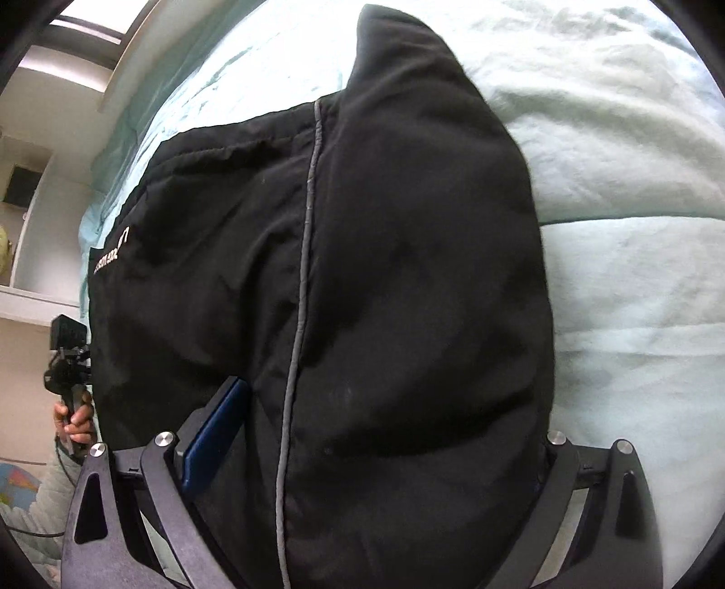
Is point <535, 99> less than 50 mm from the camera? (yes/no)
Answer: no
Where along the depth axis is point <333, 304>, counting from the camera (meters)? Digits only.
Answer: 0.096
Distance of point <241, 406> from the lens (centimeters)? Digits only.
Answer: 10.8
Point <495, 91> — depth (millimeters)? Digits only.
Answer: 111
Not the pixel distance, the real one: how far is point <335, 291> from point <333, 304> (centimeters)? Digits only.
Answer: 0.4
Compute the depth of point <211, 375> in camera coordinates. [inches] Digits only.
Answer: 4.8
